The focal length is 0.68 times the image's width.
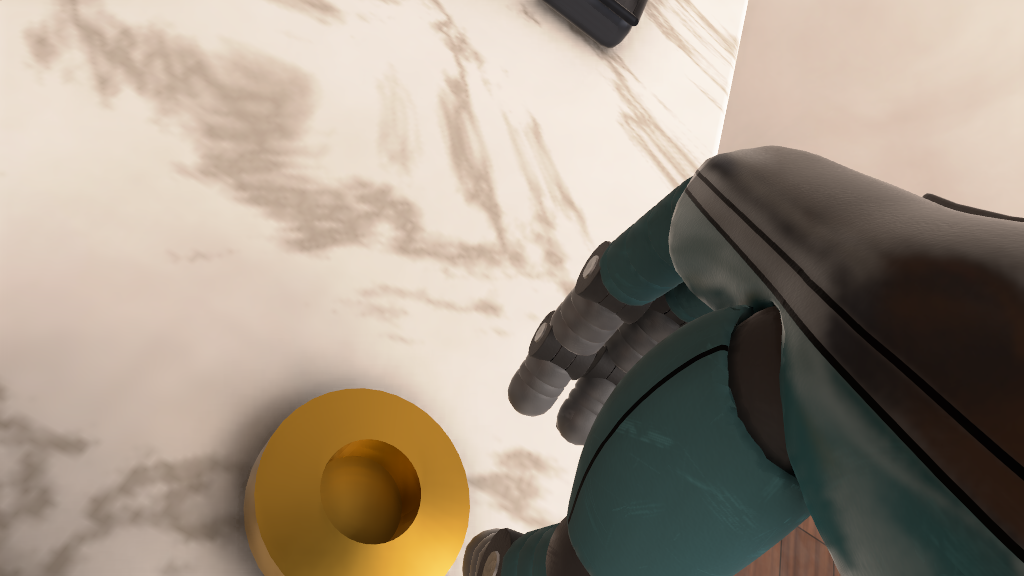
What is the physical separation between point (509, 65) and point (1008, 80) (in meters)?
1.675

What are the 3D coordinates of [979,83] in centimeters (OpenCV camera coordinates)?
(106.8, -46.7, 161.0)

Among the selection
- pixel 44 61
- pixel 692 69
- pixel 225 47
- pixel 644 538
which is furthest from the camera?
pixel 692 69

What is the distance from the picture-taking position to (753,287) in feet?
0.313

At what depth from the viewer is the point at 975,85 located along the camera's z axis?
5.301ft

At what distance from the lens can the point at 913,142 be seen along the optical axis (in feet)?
5.740

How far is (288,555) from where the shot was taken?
0.194 metres

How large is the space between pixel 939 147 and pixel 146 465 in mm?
1965

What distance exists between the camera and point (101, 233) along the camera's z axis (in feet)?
0.750

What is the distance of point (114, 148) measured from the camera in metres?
0.246

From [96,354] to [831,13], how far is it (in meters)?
1.759

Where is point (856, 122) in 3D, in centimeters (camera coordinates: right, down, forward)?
(86.0, -41.3, 175.9)

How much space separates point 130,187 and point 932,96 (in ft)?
6.093

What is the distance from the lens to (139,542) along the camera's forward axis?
191mm

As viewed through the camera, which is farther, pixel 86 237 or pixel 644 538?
pixel 86 237

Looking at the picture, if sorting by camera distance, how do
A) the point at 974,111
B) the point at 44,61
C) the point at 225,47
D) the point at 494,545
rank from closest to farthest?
the point at 494,545
the point at 44,61
the point at 225,47
the point at 974,111

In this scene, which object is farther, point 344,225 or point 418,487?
point 344,225

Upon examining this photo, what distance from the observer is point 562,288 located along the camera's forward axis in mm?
322

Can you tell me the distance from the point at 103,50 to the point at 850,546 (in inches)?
11.53

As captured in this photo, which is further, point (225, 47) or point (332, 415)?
point (225, 47)

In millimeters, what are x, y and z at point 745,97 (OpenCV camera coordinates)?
(598, -488, 1804)

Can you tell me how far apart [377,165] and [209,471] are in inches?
5.77

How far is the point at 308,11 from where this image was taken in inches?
13.03
